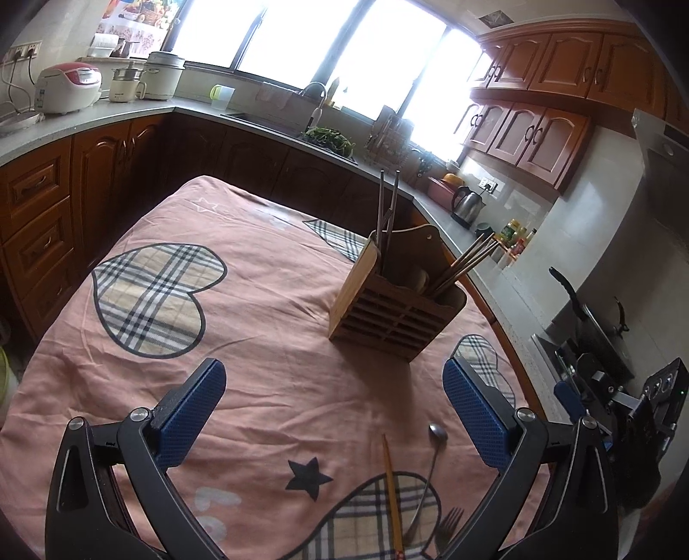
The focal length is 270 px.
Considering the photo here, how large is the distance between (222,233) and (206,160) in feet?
3.472

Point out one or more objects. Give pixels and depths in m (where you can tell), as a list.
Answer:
- wooden chopstick [392, 487]: 0.211 m
- wooden utensil holder [396, 306]: 0.322 m
- pink cloth [241, 328]: 0.294 m
- fork [448, 526]
- pan [586, 313]
- sink [276, 121]

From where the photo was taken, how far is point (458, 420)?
32.3 cm

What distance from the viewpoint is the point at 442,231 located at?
3.333 feet

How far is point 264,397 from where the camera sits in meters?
0.243

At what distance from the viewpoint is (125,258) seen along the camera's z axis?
0.278 meters

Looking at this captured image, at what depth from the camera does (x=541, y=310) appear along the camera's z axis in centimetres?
75.8

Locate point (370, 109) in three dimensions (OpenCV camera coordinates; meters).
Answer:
(0.294, -1.296, 1.670)

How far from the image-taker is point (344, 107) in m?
1.604

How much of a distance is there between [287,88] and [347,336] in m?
1.907

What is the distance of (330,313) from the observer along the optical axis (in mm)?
394

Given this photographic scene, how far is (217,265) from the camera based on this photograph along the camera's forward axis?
357mm

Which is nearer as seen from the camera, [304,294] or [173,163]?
[304,294]

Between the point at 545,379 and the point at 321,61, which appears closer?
the point at 545,379

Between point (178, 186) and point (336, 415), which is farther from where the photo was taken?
point (178, 186)

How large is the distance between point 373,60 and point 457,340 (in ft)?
6.614

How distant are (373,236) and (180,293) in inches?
10.02

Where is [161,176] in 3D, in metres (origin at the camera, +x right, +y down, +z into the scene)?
(-0.964, -0.599, 1.194)
